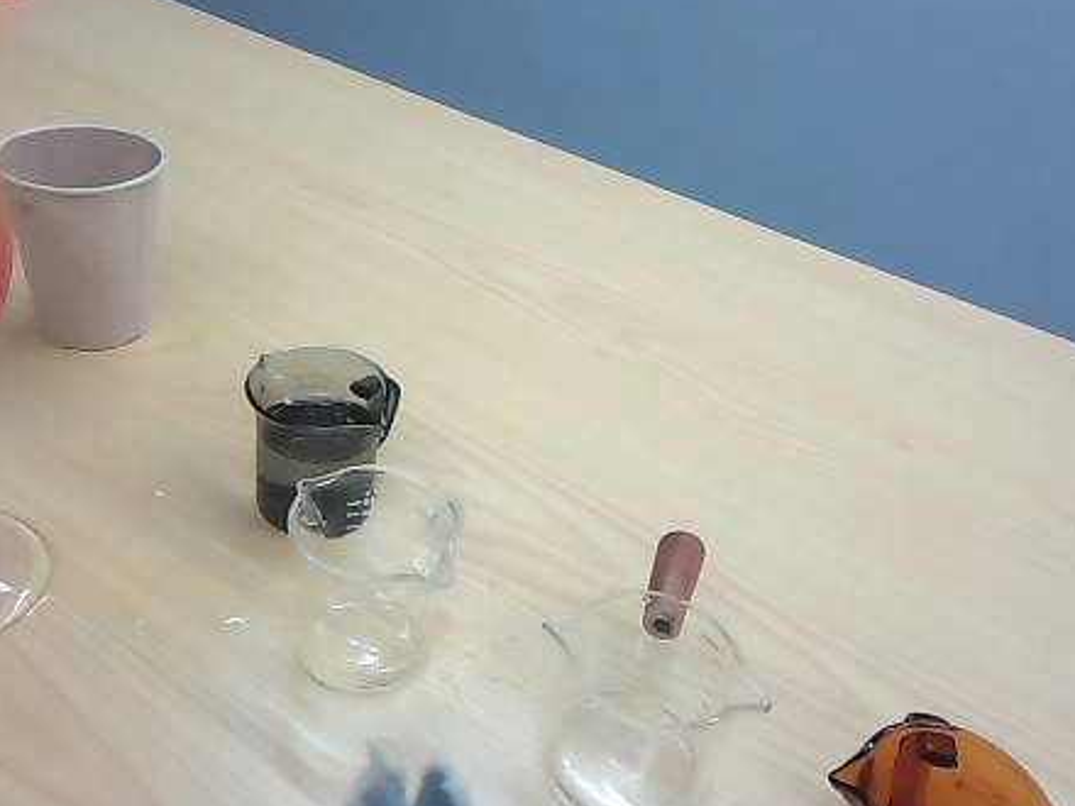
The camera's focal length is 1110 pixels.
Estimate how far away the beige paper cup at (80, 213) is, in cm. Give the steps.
True span ≈ 11.1 cm
Edges: (80, 125), (80, 348)
Apparent span = 348 − 125 = 223 px
Depth = focal length × true span ÷ apparent span = 1110 × 11.1 ÷ 223 = 55.3 cm
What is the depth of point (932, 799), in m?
0.344
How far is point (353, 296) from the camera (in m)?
0.636
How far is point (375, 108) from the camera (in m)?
0.874
